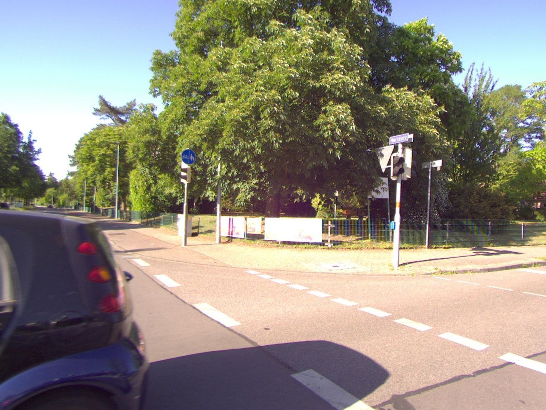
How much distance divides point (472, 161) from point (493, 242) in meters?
13.9

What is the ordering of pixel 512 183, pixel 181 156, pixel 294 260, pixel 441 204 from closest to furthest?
pixel 294 260 < pixel 181 156 < pixel 441 204 < pixel 512 183

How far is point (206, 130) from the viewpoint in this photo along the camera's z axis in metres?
11.8

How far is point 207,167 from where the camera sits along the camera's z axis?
16.9 metres

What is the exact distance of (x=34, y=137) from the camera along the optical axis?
2599 inches

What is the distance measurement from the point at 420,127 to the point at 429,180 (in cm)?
243

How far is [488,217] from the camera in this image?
17426 mm

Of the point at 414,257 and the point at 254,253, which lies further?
the point at 254,253

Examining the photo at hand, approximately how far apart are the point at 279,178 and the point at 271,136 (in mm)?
3454

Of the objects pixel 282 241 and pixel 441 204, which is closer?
pixel 282 241

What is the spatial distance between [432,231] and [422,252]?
5.29m

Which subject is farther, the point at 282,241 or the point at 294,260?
the point at 282,241

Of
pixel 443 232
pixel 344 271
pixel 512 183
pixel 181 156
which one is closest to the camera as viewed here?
pixel 344 271

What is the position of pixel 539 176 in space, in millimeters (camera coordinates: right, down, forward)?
(20001, -2063, 25786)

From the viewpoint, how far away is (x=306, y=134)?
10.7 m

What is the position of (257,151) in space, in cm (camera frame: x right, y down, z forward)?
(-53, -182, 1270)

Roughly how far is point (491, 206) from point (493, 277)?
1164 cm

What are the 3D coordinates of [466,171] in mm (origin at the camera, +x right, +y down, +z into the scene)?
(14899, -2508, 26731)

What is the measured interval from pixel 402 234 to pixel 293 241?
449 centimetres

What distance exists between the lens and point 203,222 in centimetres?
2150

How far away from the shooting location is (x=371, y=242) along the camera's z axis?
12330 millimetres

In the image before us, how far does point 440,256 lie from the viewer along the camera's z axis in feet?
33.8

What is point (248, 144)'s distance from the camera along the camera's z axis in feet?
37.5
